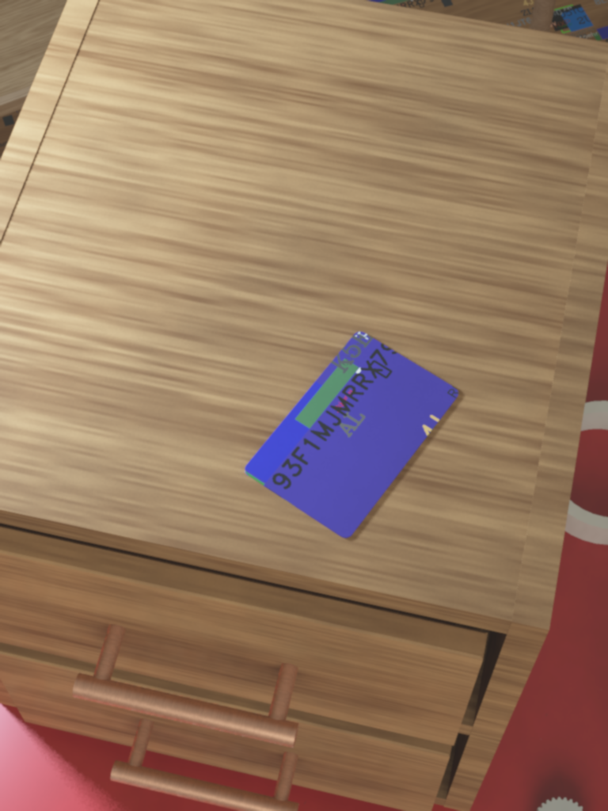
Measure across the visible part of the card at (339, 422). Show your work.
Actual size ≈ 5.4 cm
Endpoints: (304, 395), (401, 469)
Size in the image = √((401 - 304)² + (469 - 395)²) = 122 px
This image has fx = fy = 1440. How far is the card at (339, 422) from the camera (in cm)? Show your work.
Distance = focal length · actual size / size in the image = 1440 · 5.4 / 122 = 63.7 cm
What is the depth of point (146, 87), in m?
0.706
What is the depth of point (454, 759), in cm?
83.4
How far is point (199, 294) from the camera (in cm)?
64.8
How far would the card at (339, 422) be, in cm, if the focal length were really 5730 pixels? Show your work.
Distance = focal length · actual size / size in the image = 5730 · 5.4 / 122 = 253.6 cm
